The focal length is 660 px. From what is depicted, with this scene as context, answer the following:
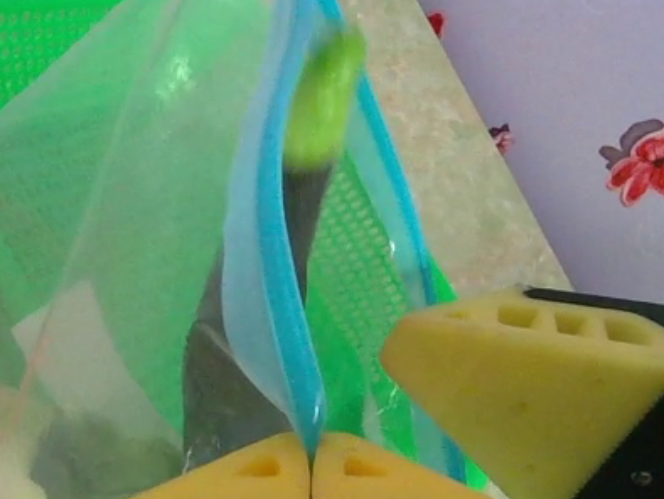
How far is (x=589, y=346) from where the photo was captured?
14.6 cm

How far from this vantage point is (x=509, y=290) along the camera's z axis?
0.547 feet

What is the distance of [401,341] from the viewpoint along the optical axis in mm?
152

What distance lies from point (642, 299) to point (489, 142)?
0.805 feet

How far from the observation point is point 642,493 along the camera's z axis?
6.18 inches

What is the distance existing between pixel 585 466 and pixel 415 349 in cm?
4.8

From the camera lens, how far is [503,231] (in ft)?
2.360

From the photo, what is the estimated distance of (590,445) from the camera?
15.4 centimetres

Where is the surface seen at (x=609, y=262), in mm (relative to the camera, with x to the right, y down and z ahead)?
(317, 14, 772)

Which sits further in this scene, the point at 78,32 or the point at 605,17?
the point at 605,17

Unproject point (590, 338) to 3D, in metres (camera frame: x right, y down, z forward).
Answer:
(0.057, 0.019, 0.149)

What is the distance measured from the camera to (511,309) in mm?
158

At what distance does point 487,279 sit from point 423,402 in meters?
0.522

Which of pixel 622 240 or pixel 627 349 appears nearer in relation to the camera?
pixel 627 349

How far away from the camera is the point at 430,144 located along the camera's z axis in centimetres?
70.3

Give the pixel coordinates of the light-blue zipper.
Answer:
[277, 304]

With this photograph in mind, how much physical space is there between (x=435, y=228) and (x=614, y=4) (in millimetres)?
326

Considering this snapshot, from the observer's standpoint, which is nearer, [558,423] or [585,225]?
[558,423]
